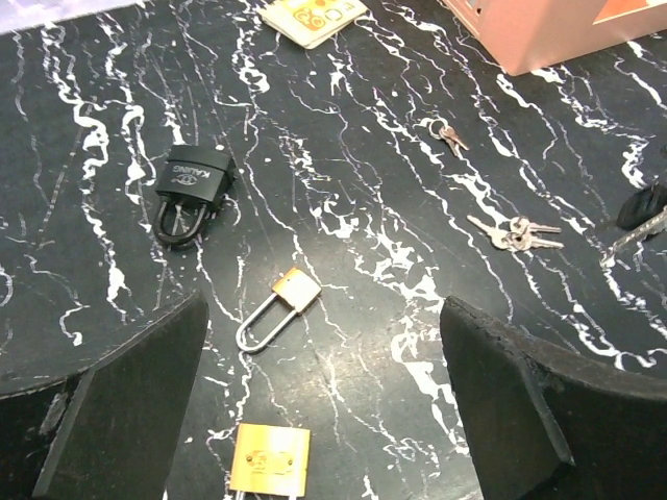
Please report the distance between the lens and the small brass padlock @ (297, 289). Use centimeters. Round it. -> It's 31 centimeters away.
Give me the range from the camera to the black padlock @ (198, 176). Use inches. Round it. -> 13 inches.
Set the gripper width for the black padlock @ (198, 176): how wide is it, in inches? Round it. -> Best guess: 2 inches.
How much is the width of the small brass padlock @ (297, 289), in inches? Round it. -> My estimate is 1 inch.
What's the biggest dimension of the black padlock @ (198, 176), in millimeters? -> Approximately 89 millimeters.
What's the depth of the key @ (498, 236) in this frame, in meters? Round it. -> It's roughly 0.35 meters from the lens.
